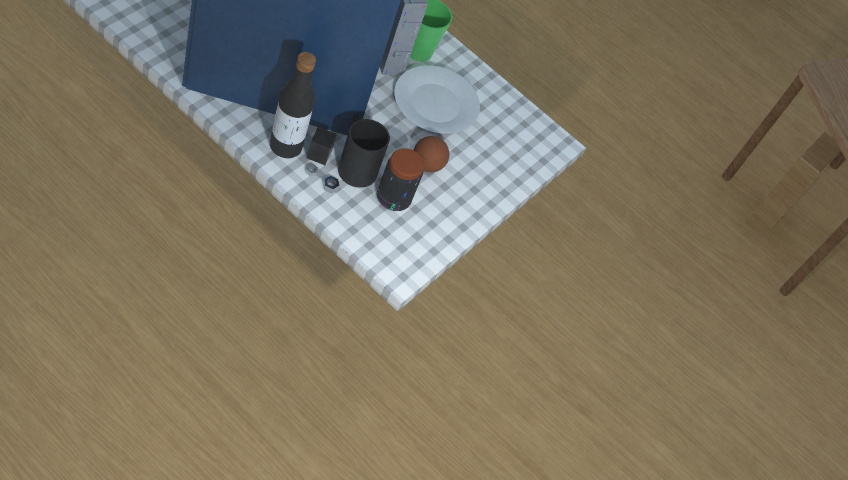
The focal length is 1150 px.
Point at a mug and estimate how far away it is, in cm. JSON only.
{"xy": [359, 160], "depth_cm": 200.0}
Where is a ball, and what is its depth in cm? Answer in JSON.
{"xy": [433, 153], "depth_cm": 207.1}
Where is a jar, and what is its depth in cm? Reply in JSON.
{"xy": [400, 179], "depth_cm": 197.8}
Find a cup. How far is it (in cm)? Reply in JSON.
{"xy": [431, 30], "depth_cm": 218.5}
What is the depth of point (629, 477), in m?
2.650
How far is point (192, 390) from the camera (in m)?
2.502
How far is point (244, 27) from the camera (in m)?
1.943
